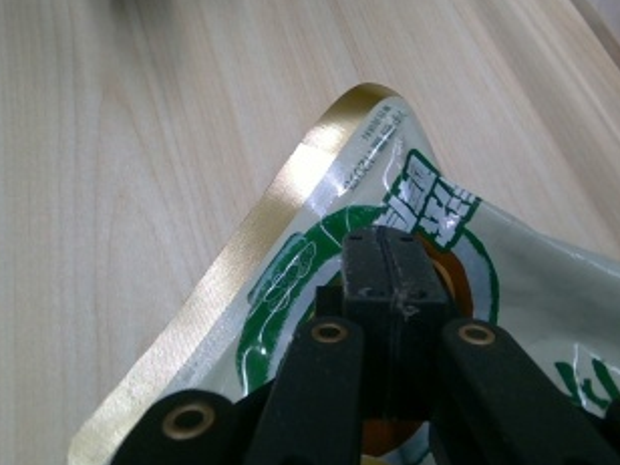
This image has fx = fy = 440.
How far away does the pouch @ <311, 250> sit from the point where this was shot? 9.6 cm
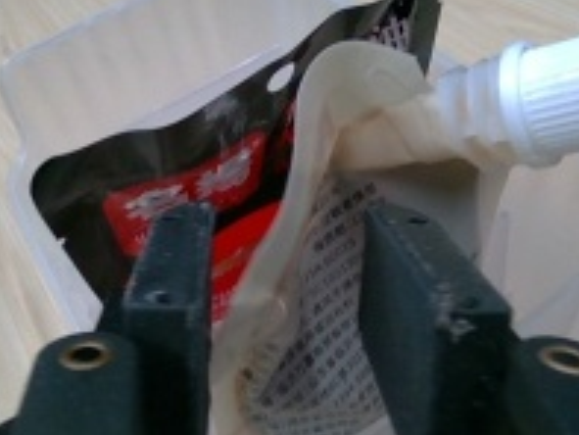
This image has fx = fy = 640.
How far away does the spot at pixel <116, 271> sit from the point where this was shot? 15.0 cm
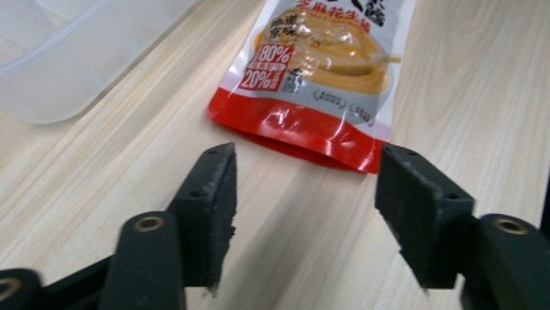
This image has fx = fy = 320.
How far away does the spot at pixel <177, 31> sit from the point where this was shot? 18.7 cm
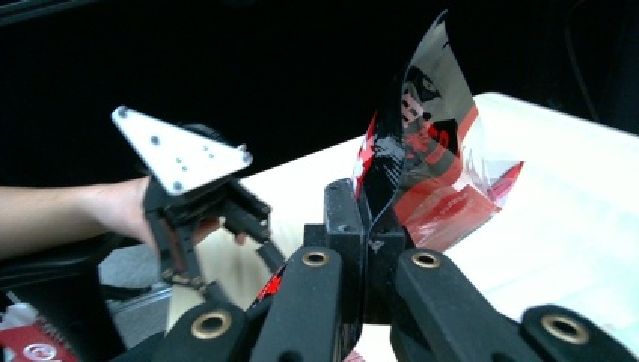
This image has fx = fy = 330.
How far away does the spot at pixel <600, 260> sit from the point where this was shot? 28.2 cm
